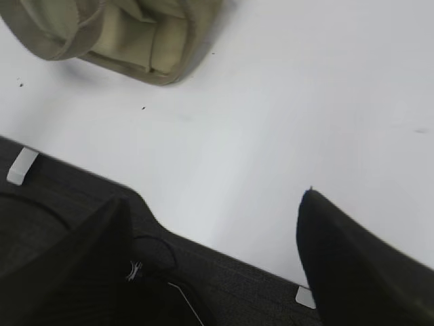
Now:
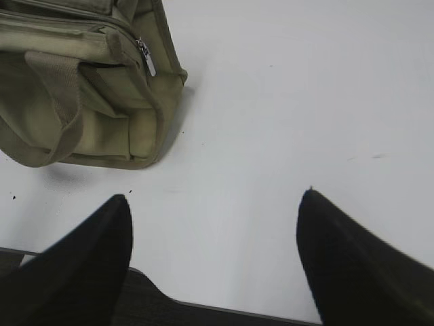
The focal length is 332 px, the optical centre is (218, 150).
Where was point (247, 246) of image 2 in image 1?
[256, 194]
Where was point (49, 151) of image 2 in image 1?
[63, 44]
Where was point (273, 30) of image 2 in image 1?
out of view
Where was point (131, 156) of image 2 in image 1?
[151, 69]
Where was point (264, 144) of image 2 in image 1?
[300, 88]
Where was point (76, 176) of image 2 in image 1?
[90, 77]
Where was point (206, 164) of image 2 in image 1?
[231, 97]
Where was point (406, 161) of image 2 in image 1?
out of view
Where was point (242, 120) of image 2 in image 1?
[282, 54]
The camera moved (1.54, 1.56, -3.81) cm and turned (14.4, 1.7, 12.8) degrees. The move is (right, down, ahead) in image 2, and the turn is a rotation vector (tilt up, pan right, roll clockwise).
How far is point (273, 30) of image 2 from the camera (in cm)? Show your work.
Same point in image 1: out of view, so can't triangulate
Depth by eye ≈ 54.3 cm
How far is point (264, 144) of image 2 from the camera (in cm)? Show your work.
Same point in image 1: (300, 88)
Lens distortion: small
Without the rotation = (300, 88) rotated by (-14.4, -1.7, -12.8) degrees = (282, 157)
Disparity in x = 282 − 264 = 18 px
Pixels from centre = 282 − 218 = 64 px
Depth = (focal length × move right − pixels from centre × move ahead) ÷ disparity = (332 × 1.54 − 64 × (-3.81)) ÷ 18 = (511.28 − (-243.84)) ÷ 18 = 755.12 ÷ 18 = 42.0 cm
